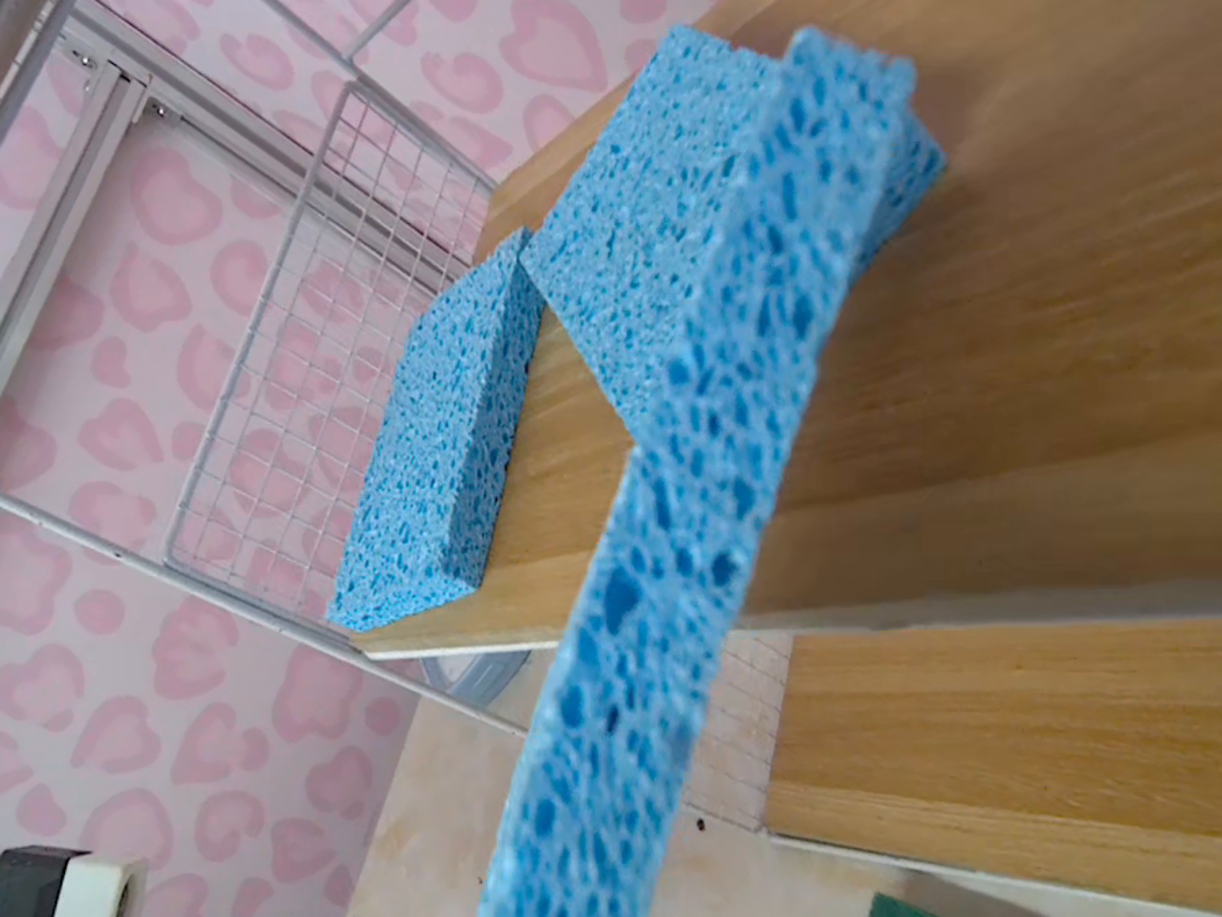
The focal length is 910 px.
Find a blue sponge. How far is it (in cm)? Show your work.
Position in the image: (598, 777)
Endpoints: (597, 549), (741, 600)
Span in pixels = sqrt((741 - 597)^2 + (600 - 549)^2) = 153 px
Physical span: about 1.6 cm
Distance from the camera = focal length * physical span / span in pixels = 910 * 1.6 / 153 = 9.5 cm
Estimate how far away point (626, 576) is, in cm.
9.4
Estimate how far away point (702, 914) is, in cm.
47.0
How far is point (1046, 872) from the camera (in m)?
0.339
